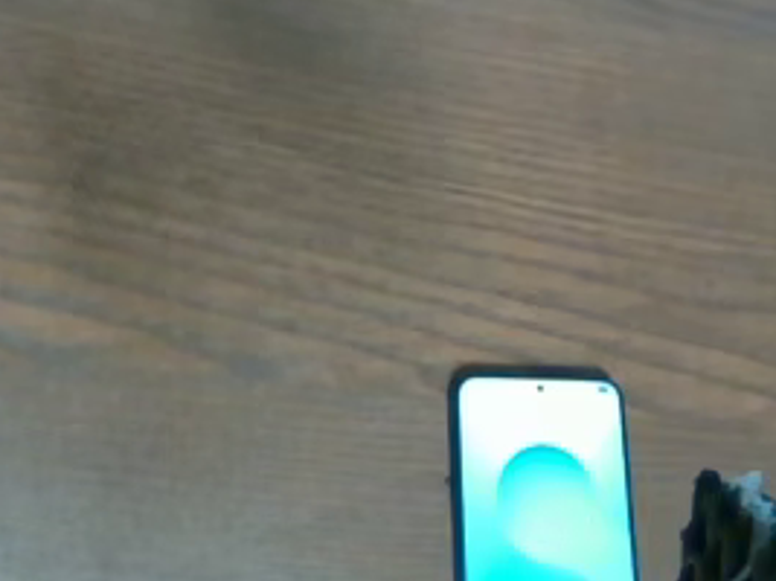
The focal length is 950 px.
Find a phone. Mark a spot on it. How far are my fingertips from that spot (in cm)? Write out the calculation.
Where the fingertips would meet: at (256, 538), depth ≈ 9.5 cm
Phone: at (544, 565), depth ≈ 37.2 cm
Forward = object depth − fingertip depth = 37.2 − 9.5 = 27.7 cm
Right of the fingertips ≈ 11.1 cm
Down from the fingertips ≈ 10.9 cm
Distance = √(forward² + right² + down²) = √(27.7² + 11.1² + 10.9²) = 31.8 cm
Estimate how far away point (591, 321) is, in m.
0.414
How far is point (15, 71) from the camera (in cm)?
39.1
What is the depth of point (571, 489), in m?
0.382
